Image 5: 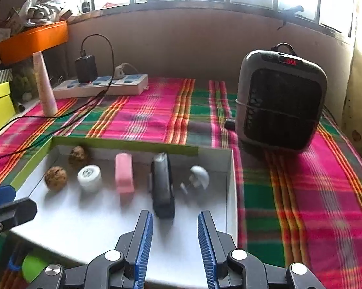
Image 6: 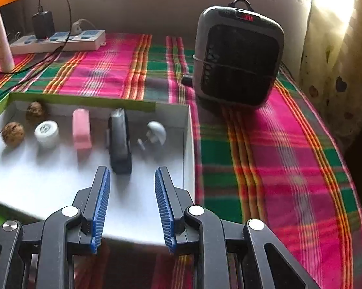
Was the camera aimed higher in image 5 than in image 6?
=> yes
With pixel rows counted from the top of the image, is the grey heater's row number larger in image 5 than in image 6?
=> yes
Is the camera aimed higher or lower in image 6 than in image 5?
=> lower
